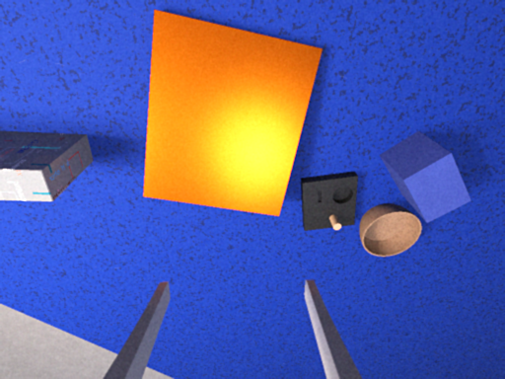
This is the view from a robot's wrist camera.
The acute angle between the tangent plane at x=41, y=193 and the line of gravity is 90 degrees.
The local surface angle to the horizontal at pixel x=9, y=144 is 90 degrees.
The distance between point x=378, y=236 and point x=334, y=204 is 10 cm.
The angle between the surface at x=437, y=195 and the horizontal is 0 degrees.
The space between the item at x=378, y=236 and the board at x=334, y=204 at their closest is 1 cm.
